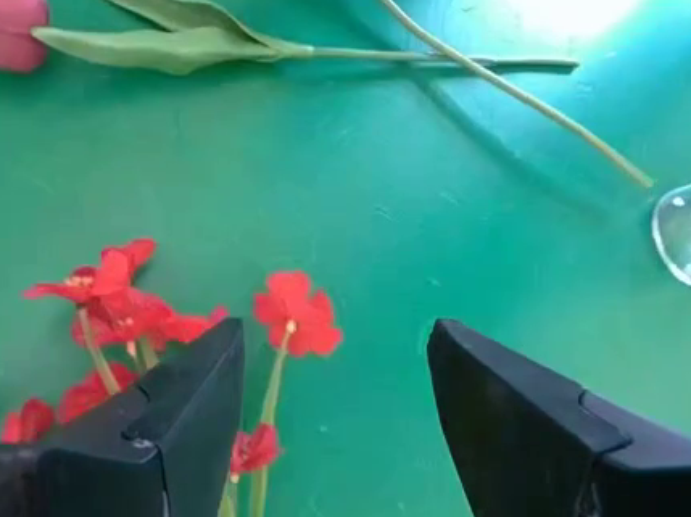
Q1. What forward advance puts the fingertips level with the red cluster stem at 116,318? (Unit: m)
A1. 0.079

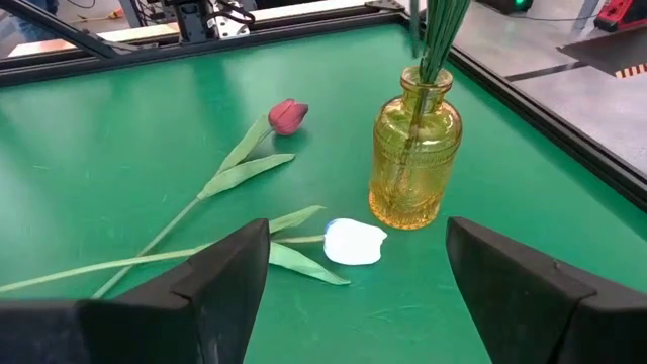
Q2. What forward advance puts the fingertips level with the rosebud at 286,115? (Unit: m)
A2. 0.267

